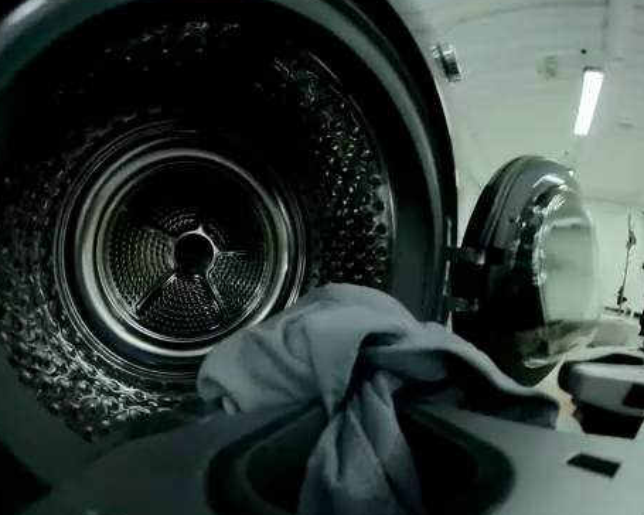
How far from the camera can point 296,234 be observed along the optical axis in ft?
2.02

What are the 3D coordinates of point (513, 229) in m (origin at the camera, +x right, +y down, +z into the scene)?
(0.250, -0.047, 0.221)

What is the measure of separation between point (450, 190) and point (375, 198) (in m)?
0.19

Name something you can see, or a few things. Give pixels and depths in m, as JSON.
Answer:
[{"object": "steel drum", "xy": [191, 253], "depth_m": 0.480}]

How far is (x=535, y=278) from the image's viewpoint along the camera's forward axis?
19.6 centimetres

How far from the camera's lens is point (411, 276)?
28.0 centimetres

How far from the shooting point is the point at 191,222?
480 millimetres

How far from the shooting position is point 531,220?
0.21 m

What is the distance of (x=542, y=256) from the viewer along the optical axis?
199 millimetres

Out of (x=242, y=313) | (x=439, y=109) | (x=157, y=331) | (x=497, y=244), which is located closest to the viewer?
(x=439, y=109)

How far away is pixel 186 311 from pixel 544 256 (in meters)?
0.69

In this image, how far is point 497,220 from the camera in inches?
8.86

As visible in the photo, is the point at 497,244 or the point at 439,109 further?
the point at 497,244

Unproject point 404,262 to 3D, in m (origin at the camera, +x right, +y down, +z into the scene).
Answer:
(0.117, 0.005, 0.291)

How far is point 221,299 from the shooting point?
1.720 ft

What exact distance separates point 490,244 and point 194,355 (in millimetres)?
624

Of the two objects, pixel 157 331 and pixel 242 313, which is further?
pixel 242 313

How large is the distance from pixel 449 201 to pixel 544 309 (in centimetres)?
19.6
